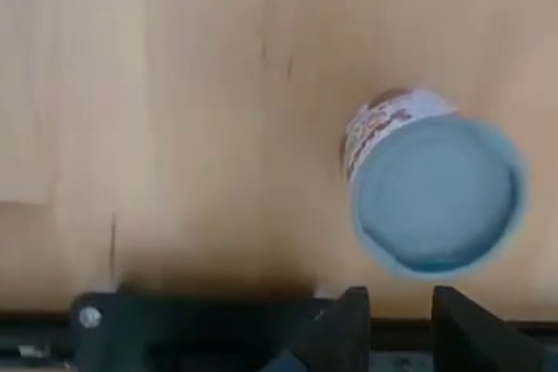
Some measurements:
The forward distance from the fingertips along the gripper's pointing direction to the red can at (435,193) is 0.080 m.
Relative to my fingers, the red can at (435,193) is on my right.
